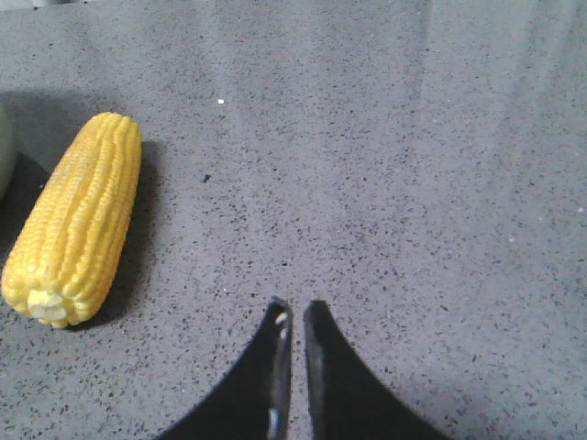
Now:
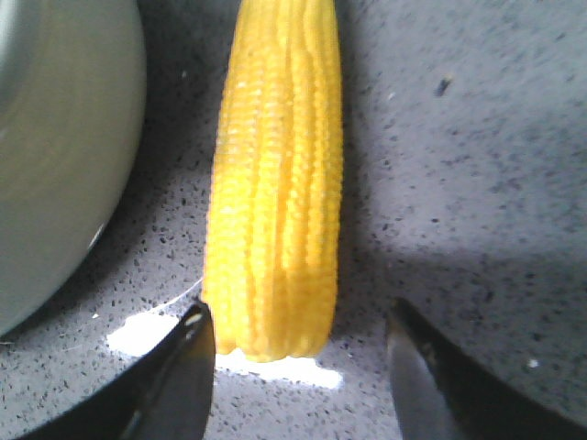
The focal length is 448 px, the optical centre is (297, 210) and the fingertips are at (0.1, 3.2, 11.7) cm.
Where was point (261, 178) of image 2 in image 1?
[66, 189]
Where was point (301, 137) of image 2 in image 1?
[98, 173]
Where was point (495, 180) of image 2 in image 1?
[233, 217]
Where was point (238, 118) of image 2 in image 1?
[60, 168]
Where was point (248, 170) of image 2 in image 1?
[58, 186]
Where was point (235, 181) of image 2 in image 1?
[49, 192]
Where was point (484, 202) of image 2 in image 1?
[225, 228]
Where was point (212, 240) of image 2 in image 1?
[24, 226]
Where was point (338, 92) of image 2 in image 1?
[133, 167]
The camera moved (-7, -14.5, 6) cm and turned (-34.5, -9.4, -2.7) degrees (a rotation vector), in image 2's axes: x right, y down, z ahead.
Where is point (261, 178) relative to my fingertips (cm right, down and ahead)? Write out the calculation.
In image 1: (66, 189)
Lens distortion: small
Without the rotation = (66, 189) rotated by (34.5, 9.4, 2.7) degrees = (119, -128)
Parallax in y = -128 − 178 = -306 px
Pixels from centre = -128 − 210 = -338 px
Depth = (focal length × move down − pixels from centre × move ahead) / parallax = (448 × (-14.5) − (-338) × 6) / (-306) = (-6496 − (-2028)) / (-306) = -4468 / (-306) = 14.6 cm
Right of the camera = (x − centre x) × depth / focal length = (261 − 297) × 14.6 / 448 = -1.2 cm
Down from the camera = (y − centre y) × depth / focal length = (178 − 210) × 14.6 / 448 = -1.0 cm
Offset = (right, down, depth) − fingertips = (-1.2, -1.0, 14.6) − (0.1, 3.2, 11.7) = (-1.3, -4.2, 2.9) cm
Between the fingers? no
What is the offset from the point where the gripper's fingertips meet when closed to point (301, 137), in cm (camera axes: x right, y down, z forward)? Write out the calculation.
In image 1: (98, 173)
Lens distortion: small
Without the rotation = (98, 173) rotated by (34.5, 9.4, 2.7) degrees = (150, -152)
Parallax in y = -152 − 137 = -289 px
Pixels from centre = -152 − 210 = -362 px
Depth = (focal length × move down − pixels from centre × move ahead) / parallax = (448 × (-14.5) − (-362) × 6) / (-289) = (-6496 − (-2172)) / (-289) = -4324 / (-289) = 15.0 cm
Right of the camera = (x − centre x) × depth / focal length = (301 − 297) × 15.0 / 448 = 0.1 cm
Down from the camera = (y − centre y) × depth / focal length = (137 − 210) × 15.0 / 448 = -2.4 cm
Offset = (right, down, depth) − fingertips = (0.1, -2.4, 15.0) − (0.1, 3.2, 11.7) = (0.0, -5.6, 3.3) cm
Between the fingers? no
